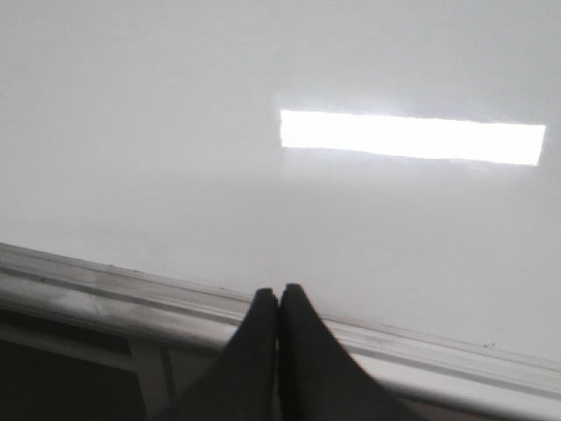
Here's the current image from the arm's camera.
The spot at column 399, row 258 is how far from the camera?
Along the camera's viewing axis, the spot at column 399, row 258 is 19 cm out.
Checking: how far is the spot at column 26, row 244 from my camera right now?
Along the camera's viewing axis, the spot at column 26, row 244 is 20 cm out.
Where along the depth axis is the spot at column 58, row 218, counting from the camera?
The distance between the lens and the spot at column 58, row 218 is 20 cm.
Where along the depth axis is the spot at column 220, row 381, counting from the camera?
The depth of the spot at column 220, row 381 is 7 cm.
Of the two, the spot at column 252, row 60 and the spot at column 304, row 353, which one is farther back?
In this photo, of the spot at column 252, row 60 and the spot at column 304, row 353, the more distant one is the spot at column 252, row 60.
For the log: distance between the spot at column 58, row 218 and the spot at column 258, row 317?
The vector from the spot at column 58, row 218 to the spot at column 258, row 317 has a length of 15 cm.
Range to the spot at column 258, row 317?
The depth at the spot at column 258, row 317 is 9 cm.
